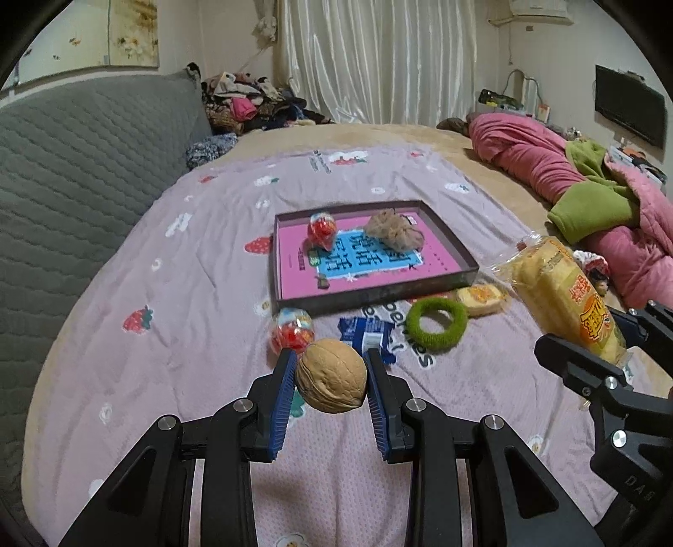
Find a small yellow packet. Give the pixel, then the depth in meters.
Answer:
(482, 297), 0.314 meters

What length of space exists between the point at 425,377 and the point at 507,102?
136.40 inches

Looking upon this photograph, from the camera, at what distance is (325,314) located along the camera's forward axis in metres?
0.346

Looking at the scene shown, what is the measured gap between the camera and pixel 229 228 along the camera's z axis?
1.647 feet

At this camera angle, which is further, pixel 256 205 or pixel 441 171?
pixel 441 171

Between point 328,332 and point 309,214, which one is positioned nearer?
point 328,332

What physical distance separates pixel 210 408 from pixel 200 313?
151mm

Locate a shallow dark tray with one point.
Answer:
[446,240]

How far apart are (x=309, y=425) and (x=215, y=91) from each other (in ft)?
6.815

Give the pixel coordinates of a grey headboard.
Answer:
(84, 168)

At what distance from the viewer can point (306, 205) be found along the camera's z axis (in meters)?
0.538

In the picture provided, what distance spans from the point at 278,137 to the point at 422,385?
4.497 feet

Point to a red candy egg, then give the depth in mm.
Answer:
(322,229), 410 mm

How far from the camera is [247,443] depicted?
65 mm

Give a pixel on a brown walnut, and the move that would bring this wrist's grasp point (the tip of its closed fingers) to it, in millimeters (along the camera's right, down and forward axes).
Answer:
(331, 375), offset (0, 0, -32)

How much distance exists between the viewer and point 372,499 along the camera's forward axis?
0.170 metres

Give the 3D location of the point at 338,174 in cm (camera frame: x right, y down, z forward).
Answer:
(1.5, -30.9, 66.2)

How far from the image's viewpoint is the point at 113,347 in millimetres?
276

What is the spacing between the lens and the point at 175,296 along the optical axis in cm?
36.2

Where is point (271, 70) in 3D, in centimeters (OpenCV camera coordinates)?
(-58.8, -210.7, 179.8)

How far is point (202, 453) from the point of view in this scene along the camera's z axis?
0.062 meters

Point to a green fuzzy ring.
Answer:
[438,322]

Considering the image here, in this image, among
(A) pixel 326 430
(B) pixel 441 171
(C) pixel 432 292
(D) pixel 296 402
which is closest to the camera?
(A) pixel 326 430
